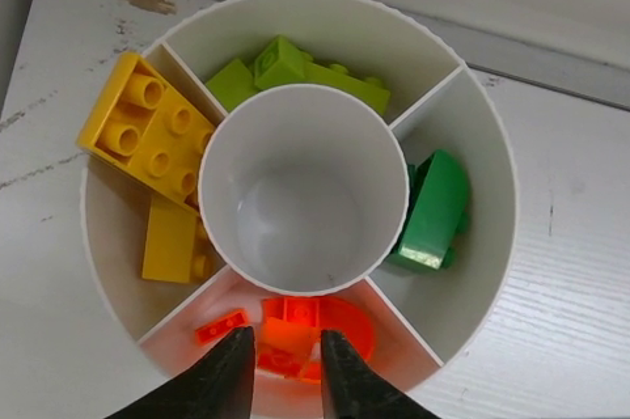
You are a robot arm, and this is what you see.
Increasing the gripper's distance from the white round bowl located at (497, 131) requires a lateral move to the left.
Sliding the white round bowl located at (497, 131) over to the dark green lego located at (435, 210) would move it in the image in this vertical direction: down.
The correct sideways move for the gripper to avoid the dark green lego located at (435, 210) is to the left.
